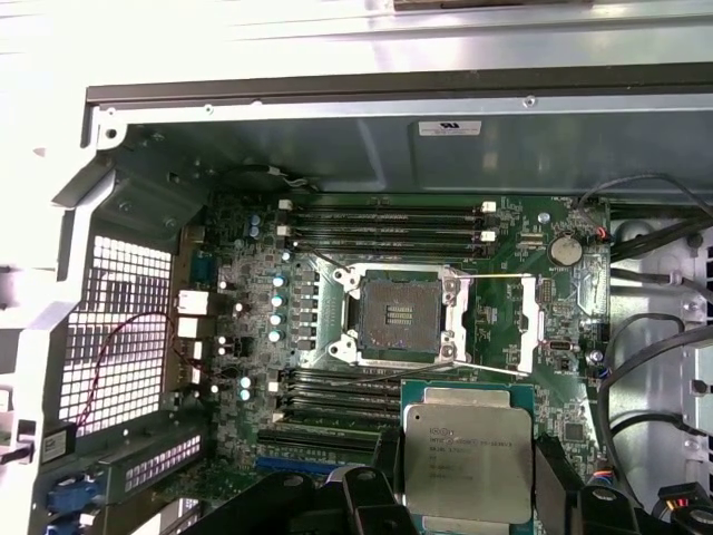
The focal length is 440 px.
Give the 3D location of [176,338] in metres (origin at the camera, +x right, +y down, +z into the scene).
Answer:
(-0.127, 0.045, 0.315)

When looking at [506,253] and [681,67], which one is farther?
[506,253]

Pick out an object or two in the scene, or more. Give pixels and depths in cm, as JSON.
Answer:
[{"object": "cpu", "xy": [468, 459], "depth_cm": 14.1}]

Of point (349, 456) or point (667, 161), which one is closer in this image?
point (667, 161)

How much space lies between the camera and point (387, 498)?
0.097 meters

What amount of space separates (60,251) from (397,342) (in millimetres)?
206

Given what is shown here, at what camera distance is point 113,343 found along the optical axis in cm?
25.2

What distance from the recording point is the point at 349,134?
0.693 feet

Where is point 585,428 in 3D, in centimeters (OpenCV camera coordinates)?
(15.1, 9.9, 28.6)

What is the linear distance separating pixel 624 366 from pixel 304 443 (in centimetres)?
20.9

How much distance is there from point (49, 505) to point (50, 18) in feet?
1.436

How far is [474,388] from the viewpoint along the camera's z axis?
0.156 m

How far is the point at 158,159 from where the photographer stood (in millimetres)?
244

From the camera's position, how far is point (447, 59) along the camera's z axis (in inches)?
13.62

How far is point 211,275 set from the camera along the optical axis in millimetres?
337

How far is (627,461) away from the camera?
0.289m

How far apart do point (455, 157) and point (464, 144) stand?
0.066 ft

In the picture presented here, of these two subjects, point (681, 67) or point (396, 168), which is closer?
point (681, 67)
